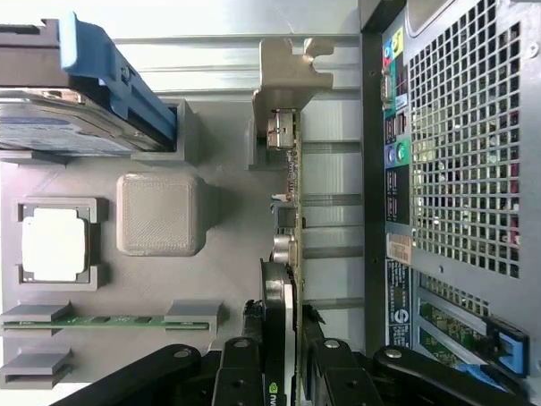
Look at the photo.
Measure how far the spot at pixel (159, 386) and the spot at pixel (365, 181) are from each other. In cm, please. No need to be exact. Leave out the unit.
20
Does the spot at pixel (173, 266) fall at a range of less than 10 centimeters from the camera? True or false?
false
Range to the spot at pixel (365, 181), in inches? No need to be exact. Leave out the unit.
10
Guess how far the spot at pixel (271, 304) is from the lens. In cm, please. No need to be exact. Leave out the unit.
13
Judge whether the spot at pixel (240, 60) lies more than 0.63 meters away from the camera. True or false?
false
